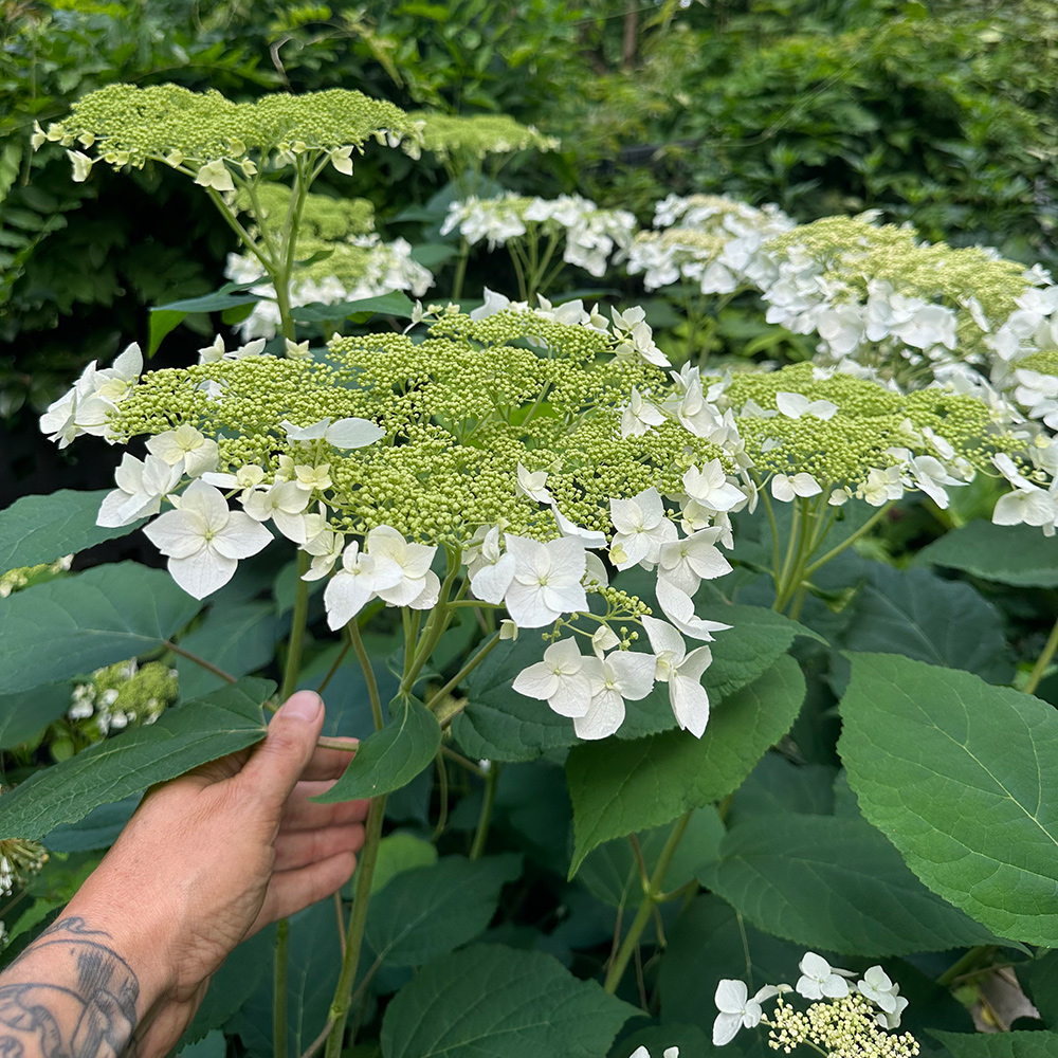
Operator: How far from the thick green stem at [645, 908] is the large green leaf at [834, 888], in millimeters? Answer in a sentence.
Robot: A straight line from the large green leaf at [834, 888] to the thick green stem at [645, 908] would be 81 millimeters long.
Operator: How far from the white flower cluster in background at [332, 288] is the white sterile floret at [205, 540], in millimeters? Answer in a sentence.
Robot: A straight line from the white sterile floret at [205, 540] to the white flower cluster in background at [332, 288] would be 343 millimeters long.
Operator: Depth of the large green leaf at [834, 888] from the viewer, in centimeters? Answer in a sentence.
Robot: The distance from the camera to the large green leaf at [834, 888] is 38 centimeters.
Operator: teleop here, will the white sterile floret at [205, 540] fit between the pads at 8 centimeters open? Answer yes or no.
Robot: yes
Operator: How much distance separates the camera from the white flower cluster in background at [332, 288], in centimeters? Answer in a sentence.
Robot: The white flower cluster in background at [332, 288] appears at a camera distance of 61 centimeters.
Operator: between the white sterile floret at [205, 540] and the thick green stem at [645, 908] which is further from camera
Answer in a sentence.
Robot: In this photo, of the white sterile floret at [205, 540] and the thick green stem at [645, 908], the more distant one is the thick green stem.
